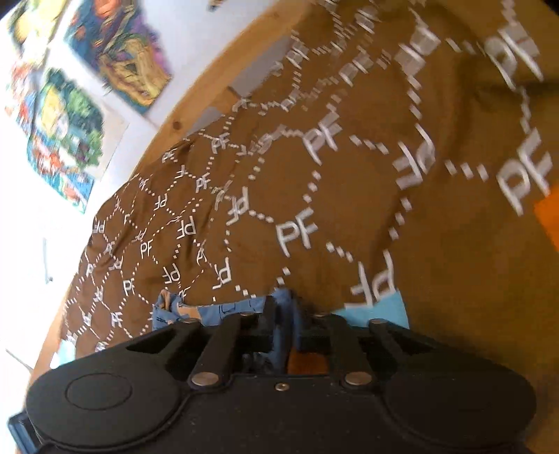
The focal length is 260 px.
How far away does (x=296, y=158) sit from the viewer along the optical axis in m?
0.19

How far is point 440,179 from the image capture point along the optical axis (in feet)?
0.38

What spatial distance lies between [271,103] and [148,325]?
1.250ft

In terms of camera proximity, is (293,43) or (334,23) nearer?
(334,23)

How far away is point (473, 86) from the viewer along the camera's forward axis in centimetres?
8.7

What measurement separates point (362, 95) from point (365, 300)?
0.13m

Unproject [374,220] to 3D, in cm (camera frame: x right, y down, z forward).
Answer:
(5.3, -1.1, 14.2)

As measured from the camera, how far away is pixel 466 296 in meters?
0.09

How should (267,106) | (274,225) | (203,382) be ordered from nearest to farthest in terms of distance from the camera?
(203,382) < (274,225) < (267,106)

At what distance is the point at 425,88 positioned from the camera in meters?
0.11

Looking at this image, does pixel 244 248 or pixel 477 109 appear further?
pixel 244 248

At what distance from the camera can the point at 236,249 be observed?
228mm

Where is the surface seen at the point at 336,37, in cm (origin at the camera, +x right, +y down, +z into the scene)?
(6.3, -23.6, 23.3)

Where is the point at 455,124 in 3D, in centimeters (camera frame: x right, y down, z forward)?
(8.8, -5.8, 10.1)

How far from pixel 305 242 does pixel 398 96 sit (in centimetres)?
11.6

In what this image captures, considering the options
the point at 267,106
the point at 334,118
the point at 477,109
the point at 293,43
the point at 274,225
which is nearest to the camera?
the point at 477,109

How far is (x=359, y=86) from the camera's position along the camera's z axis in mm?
159

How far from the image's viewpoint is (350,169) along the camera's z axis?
15.7 centimetres

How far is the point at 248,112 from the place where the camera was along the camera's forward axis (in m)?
0.38

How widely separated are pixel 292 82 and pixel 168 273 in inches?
12.57

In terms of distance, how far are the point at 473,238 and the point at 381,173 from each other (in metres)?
0.07

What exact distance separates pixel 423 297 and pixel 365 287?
3.7 cm

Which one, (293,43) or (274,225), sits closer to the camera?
(274,225)
